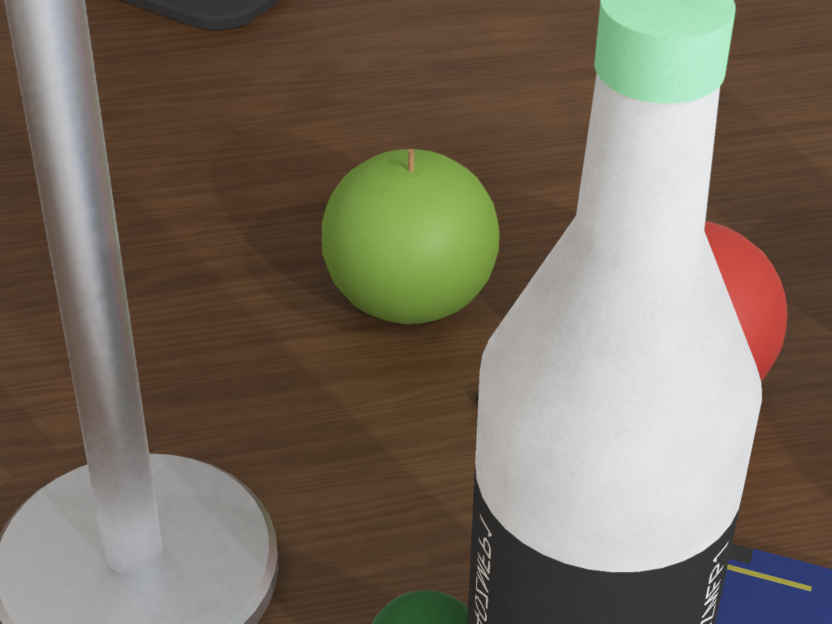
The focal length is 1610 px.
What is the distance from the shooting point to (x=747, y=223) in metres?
0.791

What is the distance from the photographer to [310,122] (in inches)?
33.64

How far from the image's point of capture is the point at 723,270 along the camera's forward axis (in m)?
0.648

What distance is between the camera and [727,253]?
655 mm

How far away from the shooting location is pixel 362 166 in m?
0.709

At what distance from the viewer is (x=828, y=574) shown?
1.883 ft

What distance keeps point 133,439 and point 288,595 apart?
9.6 cm

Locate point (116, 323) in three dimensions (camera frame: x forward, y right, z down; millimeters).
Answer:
(526, -98, 4)

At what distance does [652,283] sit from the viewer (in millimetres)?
391

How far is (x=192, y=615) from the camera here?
58.9 cm

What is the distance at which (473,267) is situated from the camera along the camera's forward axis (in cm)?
69.7

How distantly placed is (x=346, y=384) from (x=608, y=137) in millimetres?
345

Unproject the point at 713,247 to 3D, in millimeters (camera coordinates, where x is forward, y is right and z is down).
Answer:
(656, 121, -26)

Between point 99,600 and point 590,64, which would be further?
point 590,64

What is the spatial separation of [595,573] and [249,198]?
41.4 centimetres

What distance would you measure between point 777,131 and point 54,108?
1.599 ft

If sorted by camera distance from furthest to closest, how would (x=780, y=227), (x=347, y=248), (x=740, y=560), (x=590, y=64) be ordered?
(x=590, y=64) → (x=780, y=227) → (x=347, y=248) → (x=740, y=560)

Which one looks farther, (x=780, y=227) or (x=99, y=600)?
(x=780, y=227)

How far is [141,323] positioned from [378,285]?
0.382 feet

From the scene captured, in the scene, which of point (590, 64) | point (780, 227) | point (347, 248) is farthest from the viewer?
point (590, 64)

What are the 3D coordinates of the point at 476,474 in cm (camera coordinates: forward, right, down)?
(45.6, 1.7, 4.6)

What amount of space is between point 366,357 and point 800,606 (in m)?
0.234
